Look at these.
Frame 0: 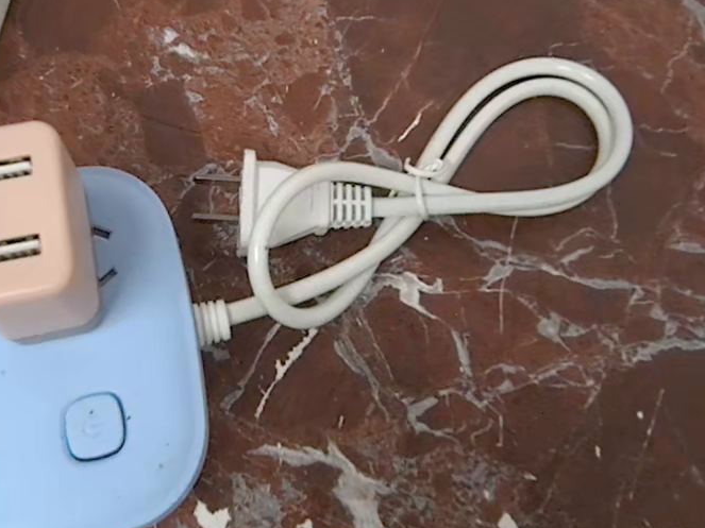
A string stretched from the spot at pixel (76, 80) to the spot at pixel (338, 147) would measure 10cm.
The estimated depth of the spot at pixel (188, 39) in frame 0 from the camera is 25cm.
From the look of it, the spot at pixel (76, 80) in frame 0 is 24cm from the camera.
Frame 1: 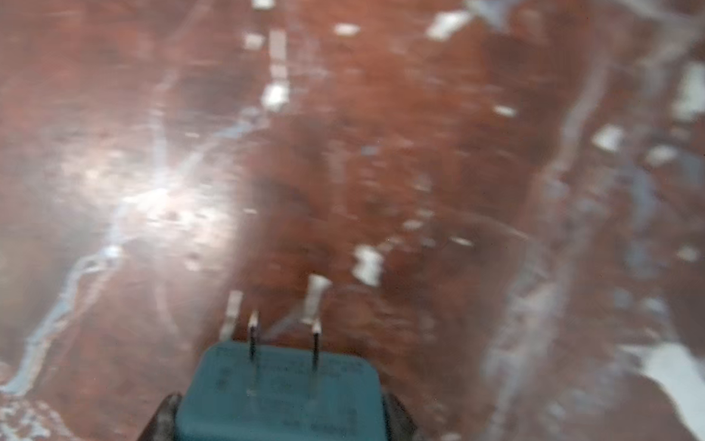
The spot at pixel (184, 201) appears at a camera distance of 9cm.
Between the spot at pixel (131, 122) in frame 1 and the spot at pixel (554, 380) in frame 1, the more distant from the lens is the spot at pixel (554, 380) in frame 1.
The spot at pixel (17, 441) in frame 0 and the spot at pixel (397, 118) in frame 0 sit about 16cm from each other.
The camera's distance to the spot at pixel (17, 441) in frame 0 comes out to 18cm.
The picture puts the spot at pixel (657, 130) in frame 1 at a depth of 9cm.
